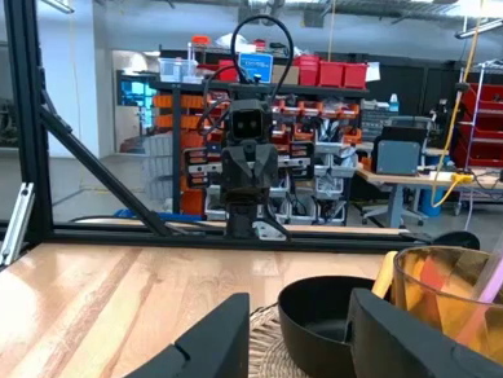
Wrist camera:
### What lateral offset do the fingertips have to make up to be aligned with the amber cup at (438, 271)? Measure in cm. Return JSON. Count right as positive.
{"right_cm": 11.2}

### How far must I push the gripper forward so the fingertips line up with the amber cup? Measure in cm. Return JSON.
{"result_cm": 15.6}

